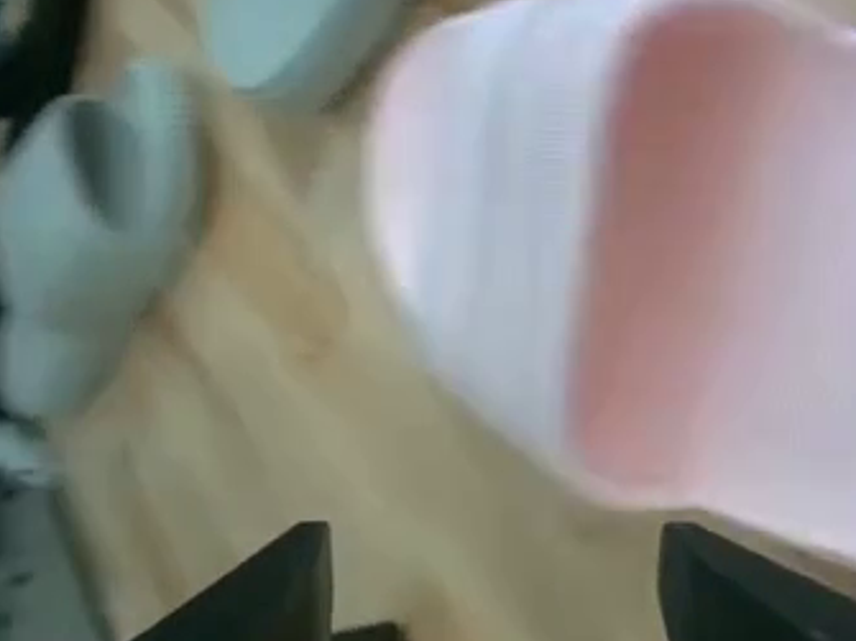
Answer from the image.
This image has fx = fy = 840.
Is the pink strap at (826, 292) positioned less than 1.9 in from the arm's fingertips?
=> no
